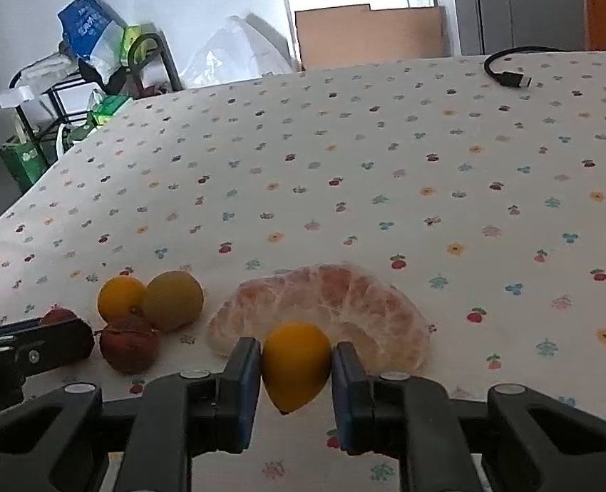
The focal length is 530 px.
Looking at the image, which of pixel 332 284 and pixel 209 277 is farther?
pixel 209 277

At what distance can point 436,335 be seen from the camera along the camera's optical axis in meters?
0.20

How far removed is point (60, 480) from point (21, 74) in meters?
2.10

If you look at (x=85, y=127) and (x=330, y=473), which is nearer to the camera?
(x=330, y=473)

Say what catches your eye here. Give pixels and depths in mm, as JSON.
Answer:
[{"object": "yellow fruit", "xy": [296, 364], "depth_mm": 132}]

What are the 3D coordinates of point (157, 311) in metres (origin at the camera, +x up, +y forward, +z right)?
(-0.029, 0.223, -0.063)

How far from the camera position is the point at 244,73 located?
149.2 cm

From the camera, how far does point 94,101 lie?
5.697ft

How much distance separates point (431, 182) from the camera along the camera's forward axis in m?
0.27

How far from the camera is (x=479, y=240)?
0.23 meters

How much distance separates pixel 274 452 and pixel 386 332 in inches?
2.29

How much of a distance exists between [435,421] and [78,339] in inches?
6.75

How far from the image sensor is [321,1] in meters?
1.52

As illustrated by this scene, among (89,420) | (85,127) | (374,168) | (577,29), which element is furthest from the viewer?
(85,127)

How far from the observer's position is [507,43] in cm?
145.8

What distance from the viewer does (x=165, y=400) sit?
87mm

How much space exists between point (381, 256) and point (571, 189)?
10.4cm

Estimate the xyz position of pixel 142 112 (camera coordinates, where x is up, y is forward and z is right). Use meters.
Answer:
(0.120, 0.455, -0.145)
